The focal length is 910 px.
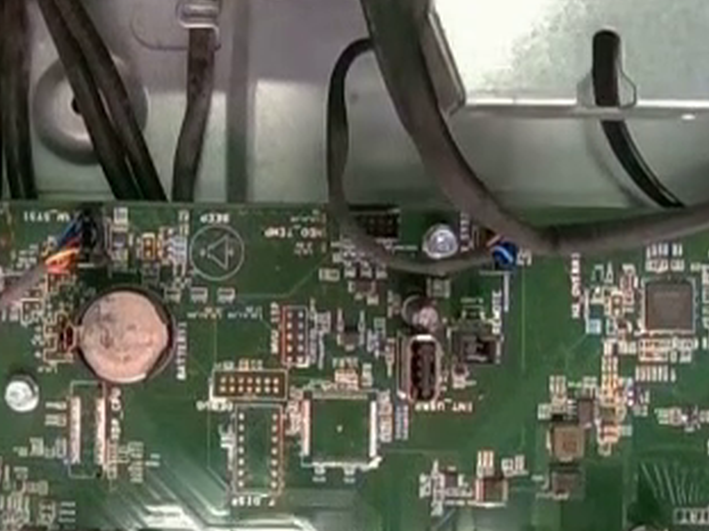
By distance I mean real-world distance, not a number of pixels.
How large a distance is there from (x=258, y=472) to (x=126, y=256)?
0.188 ft

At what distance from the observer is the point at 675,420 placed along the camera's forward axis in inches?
8.39

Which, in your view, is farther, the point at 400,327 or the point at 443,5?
the point at 400,327

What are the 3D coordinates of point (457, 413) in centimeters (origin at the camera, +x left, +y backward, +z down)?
(-2.3, -20.8, 3.3)

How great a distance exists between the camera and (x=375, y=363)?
20.7 centimetres

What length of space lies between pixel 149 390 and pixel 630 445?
109 mm

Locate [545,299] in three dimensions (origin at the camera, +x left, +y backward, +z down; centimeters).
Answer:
(-4.3, -21.0, 0.8)

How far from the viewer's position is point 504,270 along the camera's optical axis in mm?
207

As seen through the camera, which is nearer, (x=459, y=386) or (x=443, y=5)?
(x=443, y=5)

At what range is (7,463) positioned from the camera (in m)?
0.20

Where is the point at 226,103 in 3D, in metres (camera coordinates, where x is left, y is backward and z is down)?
(0.031, -0.218, -0.040)

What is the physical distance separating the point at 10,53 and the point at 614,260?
0.15 m

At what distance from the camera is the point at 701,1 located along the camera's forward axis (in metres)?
0.13

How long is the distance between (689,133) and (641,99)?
107 mm

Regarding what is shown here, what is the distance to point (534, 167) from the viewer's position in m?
0.22

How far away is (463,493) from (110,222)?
0.10 m

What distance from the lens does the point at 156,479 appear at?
0.20 meters

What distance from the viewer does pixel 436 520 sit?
0.21m

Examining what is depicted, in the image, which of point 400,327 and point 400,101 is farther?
point 400,327

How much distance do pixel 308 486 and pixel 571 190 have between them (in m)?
0.09

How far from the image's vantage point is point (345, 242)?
20.6 cm
